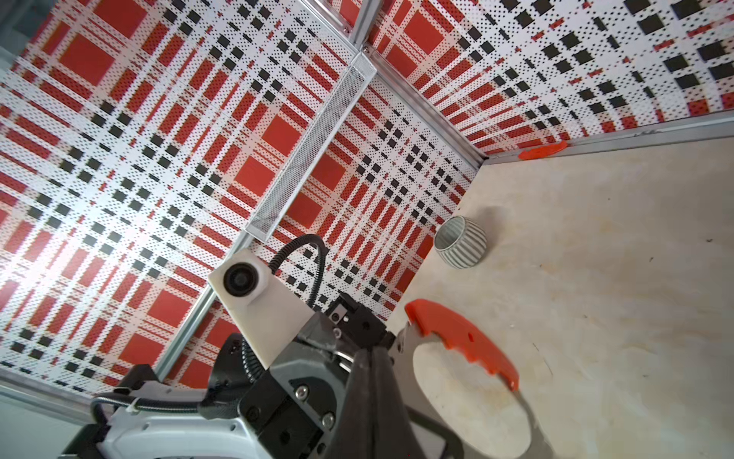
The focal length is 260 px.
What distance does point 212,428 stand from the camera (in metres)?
0.270

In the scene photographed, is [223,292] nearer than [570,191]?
Yes

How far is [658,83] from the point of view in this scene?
0.371 metres

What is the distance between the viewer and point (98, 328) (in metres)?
0.590

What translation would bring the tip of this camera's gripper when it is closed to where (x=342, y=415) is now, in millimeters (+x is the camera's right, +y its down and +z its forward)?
(-6, -5, -29)

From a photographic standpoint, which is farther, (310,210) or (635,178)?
(310,210)

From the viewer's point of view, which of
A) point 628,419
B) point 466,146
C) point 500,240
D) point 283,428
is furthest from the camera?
point 466,146

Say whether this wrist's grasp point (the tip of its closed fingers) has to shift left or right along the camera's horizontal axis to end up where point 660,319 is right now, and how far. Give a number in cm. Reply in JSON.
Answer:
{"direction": "right", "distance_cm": 31.0}

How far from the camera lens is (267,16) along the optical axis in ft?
1.990

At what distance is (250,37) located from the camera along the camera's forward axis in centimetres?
60.3

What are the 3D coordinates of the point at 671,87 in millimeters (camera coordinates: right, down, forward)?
(429, -183, 365)

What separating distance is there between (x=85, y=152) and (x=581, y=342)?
943 mm

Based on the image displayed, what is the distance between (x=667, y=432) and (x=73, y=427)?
104.4cm

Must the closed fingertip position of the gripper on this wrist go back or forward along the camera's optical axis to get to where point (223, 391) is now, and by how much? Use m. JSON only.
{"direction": "forward", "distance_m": 0.131}

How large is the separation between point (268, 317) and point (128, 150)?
2.086 feet

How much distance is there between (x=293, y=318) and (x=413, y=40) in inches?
23.10

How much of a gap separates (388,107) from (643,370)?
0.671 m

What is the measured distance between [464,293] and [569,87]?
398 mm

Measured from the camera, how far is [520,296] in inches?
16.56

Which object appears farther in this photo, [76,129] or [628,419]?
[76,129]

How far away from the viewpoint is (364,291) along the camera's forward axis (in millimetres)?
754

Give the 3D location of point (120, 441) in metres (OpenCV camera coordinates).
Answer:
(-0.264, 0.214, 0.270)

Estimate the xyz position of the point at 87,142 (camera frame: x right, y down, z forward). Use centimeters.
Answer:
(-60.3, -16.3, 54.5)

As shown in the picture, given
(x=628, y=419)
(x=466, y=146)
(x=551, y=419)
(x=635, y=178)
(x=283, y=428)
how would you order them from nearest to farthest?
1. (x=283, y=428)
2. (x=628, y=419)
3. (x=551, y=419)
4. (x=635, y=178)
5. (x=466, y=146)

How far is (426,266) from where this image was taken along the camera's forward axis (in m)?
0.691

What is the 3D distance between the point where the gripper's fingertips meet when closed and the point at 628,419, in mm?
331

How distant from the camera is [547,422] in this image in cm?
30.6
